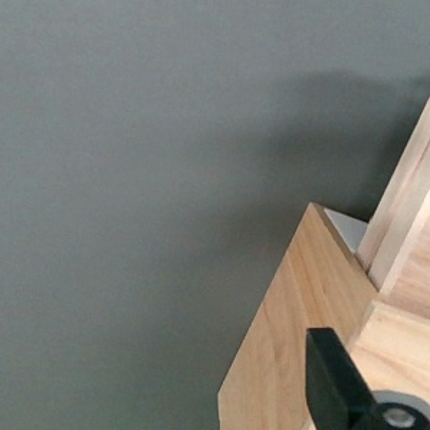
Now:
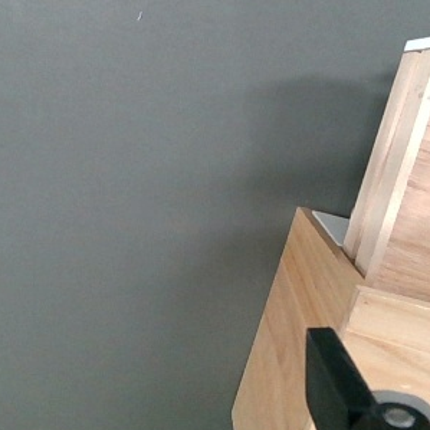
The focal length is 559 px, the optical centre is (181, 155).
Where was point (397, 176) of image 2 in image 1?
[427, 192]
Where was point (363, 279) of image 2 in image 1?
[376, 293]
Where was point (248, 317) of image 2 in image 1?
[245, 304]
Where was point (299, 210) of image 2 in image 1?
[311, 206]
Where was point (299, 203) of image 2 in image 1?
[312, 198]
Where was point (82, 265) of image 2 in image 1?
[85, 237]
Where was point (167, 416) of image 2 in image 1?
[153, 391]
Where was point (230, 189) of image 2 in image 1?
[244, 177]
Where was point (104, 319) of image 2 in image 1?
[101, 293]
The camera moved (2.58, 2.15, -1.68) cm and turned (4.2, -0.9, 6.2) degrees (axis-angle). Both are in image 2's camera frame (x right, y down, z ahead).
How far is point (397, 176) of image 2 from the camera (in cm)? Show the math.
Match in image 1: (427, 192)
Lens distortion: small
Without the rotation = (427, 192) rotated by (-4.2, 0.9, -6.2) degrees = (444, 206)
Shift in x = 444 - 397 = 47 px
Pixels from centre = 444 - 181 = 263 px
Depth = (focal length * move right - pixels from centre * move ahead) / shift = (559 * 2.58 - 263 * (-1.68)) / 47 = (1442.22 - (-441.84)) / 47 = 1884.06 / 47 = 40.1 cm
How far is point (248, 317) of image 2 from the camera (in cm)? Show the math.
Match in image 1: (245, 304)
Lens distortion: small
Without the rotation = (245, 304) rotated by (-4.2, 0.9, -6.2) degrees = (274, 341)
Shift in x = 274 - 248 = 26 px
Pixels from centre = 274 - 181 = 93 px
Depth = (focal length * move right - pixels from centre * move ahead) / shift = (559 * 2.58 - 93 * (-1.68)) / 26 = (1442.22 - (-156.24)) / 26 = 1598.46 / 26 = 61.5 cm
